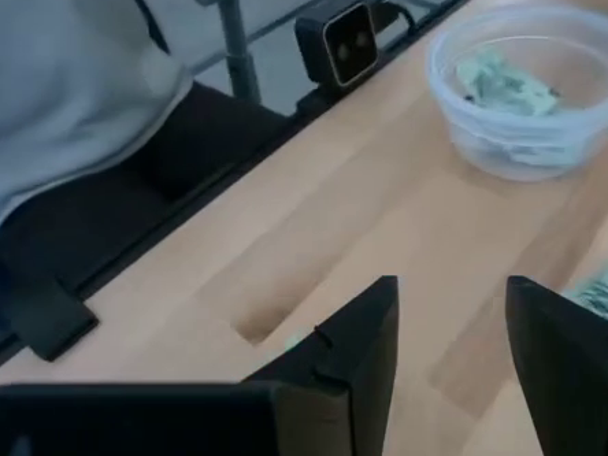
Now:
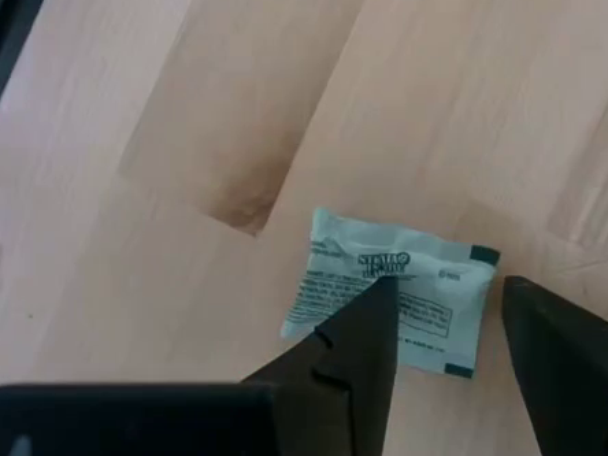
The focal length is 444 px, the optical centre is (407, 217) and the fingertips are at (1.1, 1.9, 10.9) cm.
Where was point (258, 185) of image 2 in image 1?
[268, 320]
